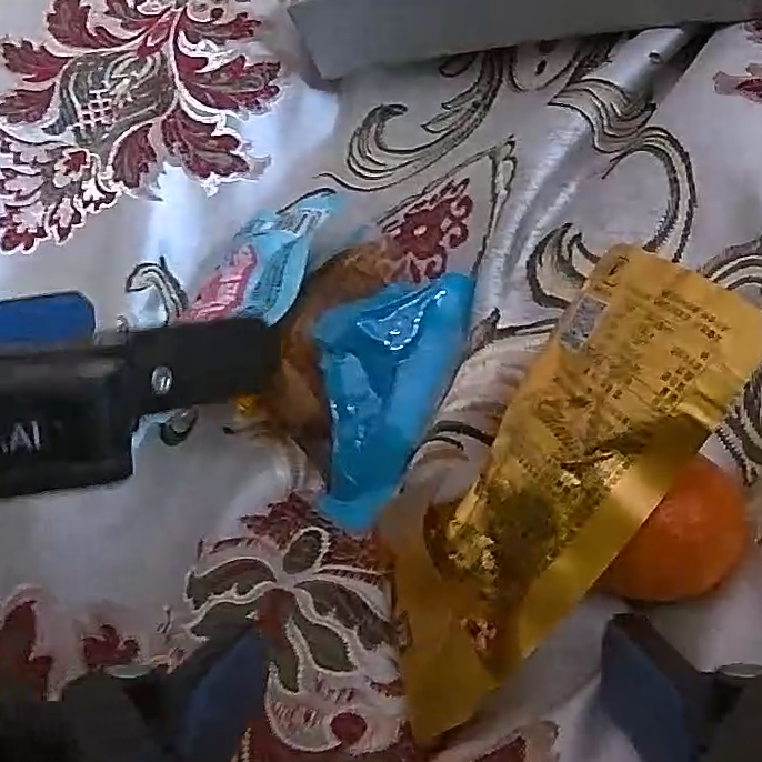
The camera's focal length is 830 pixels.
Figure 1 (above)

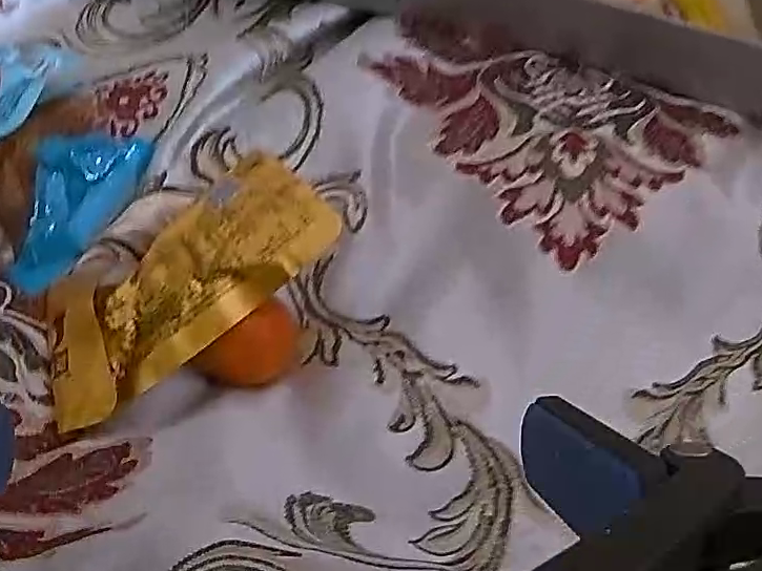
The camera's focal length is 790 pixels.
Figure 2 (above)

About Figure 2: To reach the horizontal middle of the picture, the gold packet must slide right.
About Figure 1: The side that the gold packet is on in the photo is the right.
